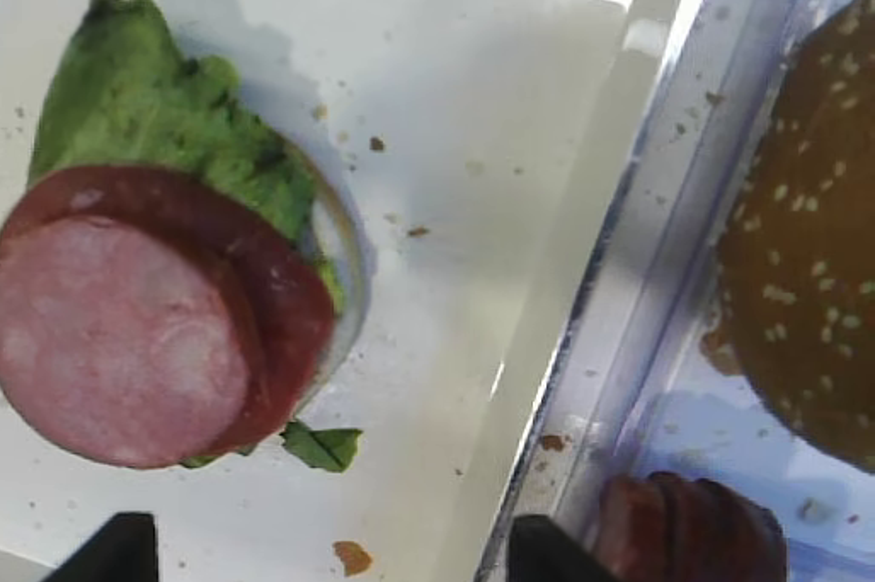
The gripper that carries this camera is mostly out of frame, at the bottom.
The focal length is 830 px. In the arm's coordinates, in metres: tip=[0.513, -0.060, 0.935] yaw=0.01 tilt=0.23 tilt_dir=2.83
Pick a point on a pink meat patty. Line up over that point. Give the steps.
Pink meat patty: at (118, 339)
Where the gripper would land: (423, 347)
Error right in the image ≈ -0.065 m
Error up in the image ≈ 0.012 m
Image right, in the arm's axes = (cos(yaw), sin(yaw)) = (cos(0.01), sin(0.01)) = (1.000, 0.010)
Image up, in the arm's axes = (-sin(yaw), cos(yaw)) = (-0.010, 1.000)
Move = error right * image right + error up * image up = -0.065 * (1.000, 0.010) + 0.012 * (-0.010, 1.000) = (-0.065, 0.011) m
Goal = tip + move = (0.513, -0.060) + (-0.065, 0.011) = (0.448, -0.049) m
Length of the move = sqrt((-0.065)^2 + 0.011^2) = 0.066 m
Lined up before the move (within 0.02 m)? 0.066 >= 0.02, so no
